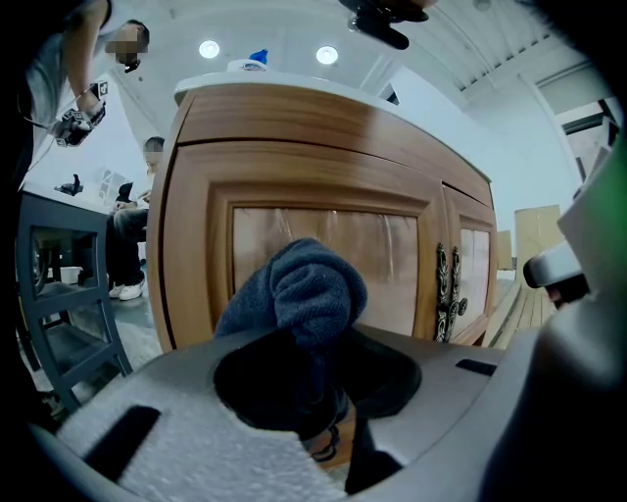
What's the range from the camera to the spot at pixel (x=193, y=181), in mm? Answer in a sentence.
The range from the camera to the spot at pixel (x=193, y=181) is 82 mm.

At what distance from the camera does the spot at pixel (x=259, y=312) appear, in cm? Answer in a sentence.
The distance from the camera to the spot at pixel (x=259, y=312) is 7.8 cm.

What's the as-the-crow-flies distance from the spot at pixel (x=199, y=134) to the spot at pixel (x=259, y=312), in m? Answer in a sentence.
The direct distance between the spot at pixel (x=199, y=134) and the spot at pixel (x=259, y=312) works out to 0.137 m.

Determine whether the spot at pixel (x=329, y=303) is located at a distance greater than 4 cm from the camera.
Yes

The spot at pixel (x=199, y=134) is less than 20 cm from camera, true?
Yes

